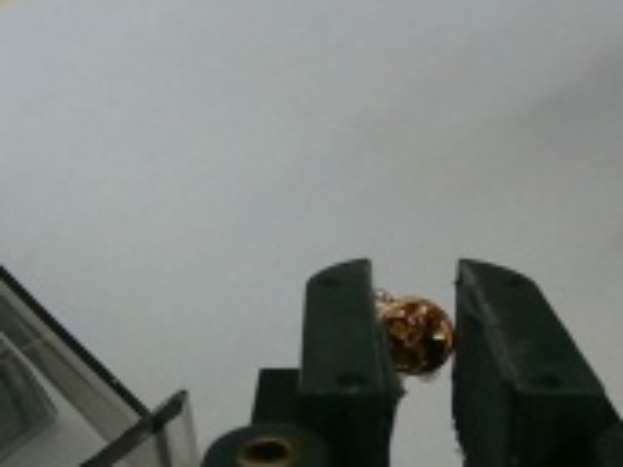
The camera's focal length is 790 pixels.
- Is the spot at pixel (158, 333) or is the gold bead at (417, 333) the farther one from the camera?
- the spot at pixel (158, 333)
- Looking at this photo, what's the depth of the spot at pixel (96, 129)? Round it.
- 35cm
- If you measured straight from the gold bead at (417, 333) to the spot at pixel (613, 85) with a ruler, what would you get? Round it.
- 31cm
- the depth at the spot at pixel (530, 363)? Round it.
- 7cm
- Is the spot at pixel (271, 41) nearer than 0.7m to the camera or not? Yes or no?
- yes
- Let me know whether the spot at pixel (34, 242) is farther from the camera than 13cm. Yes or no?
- yes
